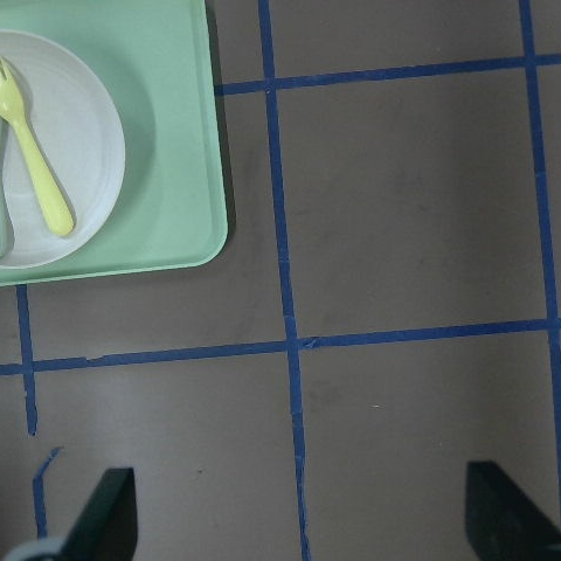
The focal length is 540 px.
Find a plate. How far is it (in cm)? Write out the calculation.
Location: (71, 111)
Edges: (7, 30), (7, 267)
Apparent size = 267 - 30 = 237 px
Physical size ≈ 20.7 cm
Depth = focal length · physical size / apparent size = 540 · 20.7 / 237 = 47.2 cm
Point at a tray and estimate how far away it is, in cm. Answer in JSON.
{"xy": [144, 47], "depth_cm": 48.9}
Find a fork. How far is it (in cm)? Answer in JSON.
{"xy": [4, 92], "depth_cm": 48.0}
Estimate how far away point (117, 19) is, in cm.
48.9
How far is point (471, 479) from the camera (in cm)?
14.2
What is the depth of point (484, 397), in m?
0.494
